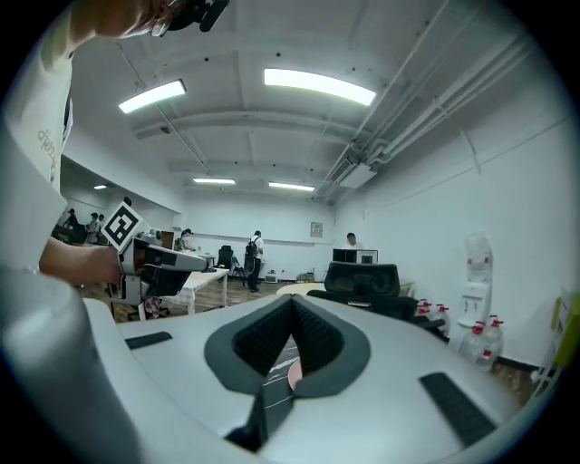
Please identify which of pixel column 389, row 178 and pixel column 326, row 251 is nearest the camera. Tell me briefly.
Pixel column 389, row 178 is in front.
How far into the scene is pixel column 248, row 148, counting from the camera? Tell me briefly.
About 294 centimetres.
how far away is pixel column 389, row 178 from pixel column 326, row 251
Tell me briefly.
About 313 centimetres.
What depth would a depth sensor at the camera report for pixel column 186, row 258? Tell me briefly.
The camera is 19 centimetres from pixel column 186, row 258.
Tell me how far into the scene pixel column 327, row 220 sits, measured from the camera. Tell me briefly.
Estimated at 490 centimetres.
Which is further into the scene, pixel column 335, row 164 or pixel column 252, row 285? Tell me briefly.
It's pixel column 252, row 285.
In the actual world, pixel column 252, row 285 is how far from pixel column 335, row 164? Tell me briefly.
They're about 356 centimetres apart.
